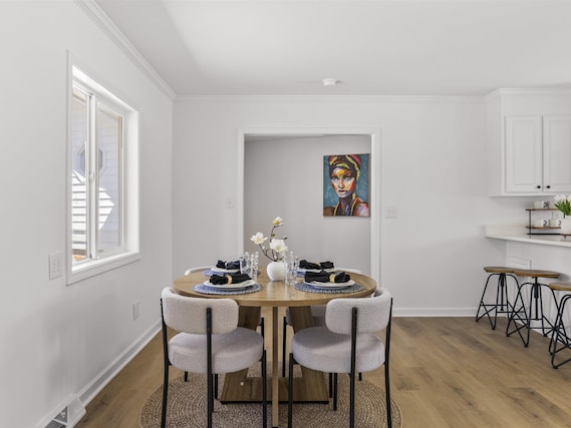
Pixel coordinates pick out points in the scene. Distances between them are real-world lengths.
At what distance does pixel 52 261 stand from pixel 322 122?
308cm

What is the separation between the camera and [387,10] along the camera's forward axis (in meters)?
2.43

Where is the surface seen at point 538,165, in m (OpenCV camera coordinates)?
(2.58, -0.49, 4.07)

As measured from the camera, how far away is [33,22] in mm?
1803

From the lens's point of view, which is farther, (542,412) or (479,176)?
(479,176)

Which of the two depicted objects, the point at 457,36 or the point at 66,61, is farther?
the point at 457,36

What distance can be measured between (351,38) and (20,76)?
2106 mm

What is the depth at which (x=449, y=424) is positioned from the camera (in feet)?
7.04

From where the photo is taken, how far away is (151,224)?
3.59m

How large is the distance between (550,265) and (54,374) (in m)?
3.99

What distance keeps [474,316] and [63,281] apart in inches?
158

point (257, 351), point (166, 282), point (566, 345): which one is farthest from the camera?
point (166, 282)

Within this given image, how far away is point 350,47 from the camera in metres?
2.99

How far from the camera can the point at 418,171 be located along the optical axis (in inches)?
170

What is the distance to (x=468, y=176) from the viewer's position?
4.33m

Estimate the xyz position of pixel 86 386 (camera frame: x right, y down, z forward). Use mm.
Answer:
(-1202, 1044, 2324)

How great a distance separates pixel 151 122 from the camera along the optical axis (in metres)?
3.56

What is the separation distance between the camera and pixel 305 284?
2188 millimetres

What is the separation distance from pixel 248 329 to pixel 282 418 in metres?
0.52

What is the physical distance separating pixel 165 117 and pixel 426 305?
345cm

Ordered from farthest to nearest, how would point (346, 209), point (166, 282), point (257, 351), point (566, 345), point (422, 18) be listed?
point (346, 209)
point (166, 282)
point (566, 345)
point (422, 18)
point (257, 351)

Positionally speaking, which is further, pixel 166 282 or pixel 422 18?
pixel 166 282

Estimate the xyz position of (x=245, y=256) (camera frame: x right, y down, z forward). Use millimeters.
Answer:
(-259, 271, 2499)
